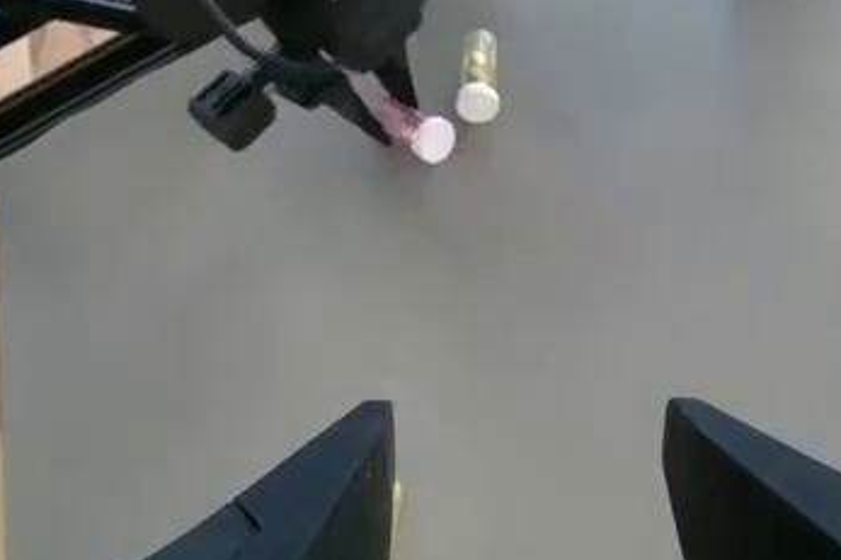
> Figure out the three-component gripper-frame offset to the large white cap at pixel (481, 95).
0.7 cm left, 0.9 cm up, 41.3 cm forward.
